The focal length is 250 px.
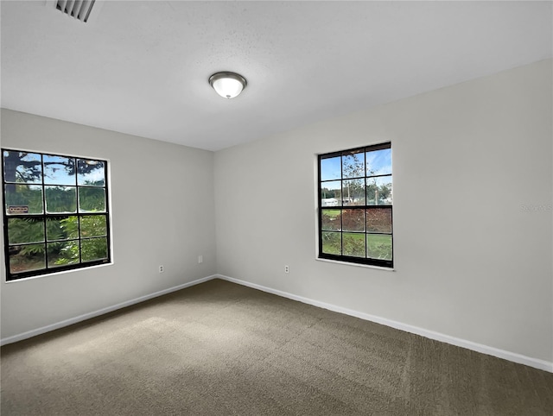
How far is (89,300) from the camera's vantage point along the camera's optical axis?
3.30m

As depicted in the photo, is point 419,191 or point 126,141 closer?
point 419,191

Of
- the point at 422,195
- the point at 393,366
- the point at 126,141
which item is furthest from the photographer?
the point at 126,141

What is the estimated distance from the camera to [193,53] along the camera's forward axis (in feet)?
6.14

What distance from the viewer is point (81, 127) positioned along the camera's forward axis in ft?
10.7

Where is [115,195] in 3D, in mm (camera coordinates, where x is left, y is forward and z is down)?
(2281, 3566, -177)

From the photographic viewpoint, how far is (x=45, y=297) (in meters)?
2.96

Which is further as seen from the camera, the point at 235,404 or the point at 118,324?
the point at 118,324

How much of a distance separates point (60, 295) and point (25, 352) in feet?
2.23

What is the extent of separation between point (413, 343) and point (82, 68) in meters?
3.87

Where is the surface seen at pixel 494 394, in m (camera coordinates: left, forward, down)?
(-1.59, 1.84, 1.37)

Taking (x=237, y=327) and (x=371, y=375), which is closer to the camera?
(x=371, y=375)

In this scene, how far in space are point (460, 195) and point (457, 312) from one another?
1.14 metres

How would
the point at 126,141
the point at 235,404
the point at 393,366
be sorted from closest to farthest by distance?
the point at 235,404 < the point at 393,366 < the point at 126,141

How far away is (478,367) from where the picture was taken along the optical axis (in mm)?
2139

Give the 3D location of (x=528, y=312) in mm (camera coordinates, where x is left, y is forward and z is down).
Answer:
(-2150, 2150, 896)

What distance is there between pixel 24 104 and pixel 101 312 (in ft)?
8.57

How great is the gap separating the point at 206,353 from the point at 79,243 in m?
2.31

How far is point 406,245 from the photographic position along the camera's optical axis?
108 inches

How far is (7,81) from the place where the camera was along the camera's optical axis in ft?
7.16

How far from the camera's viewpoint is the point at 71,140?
3.18 metres

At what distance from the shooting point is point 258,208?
165 inches

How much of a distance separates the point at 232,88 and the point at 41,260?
119 inches
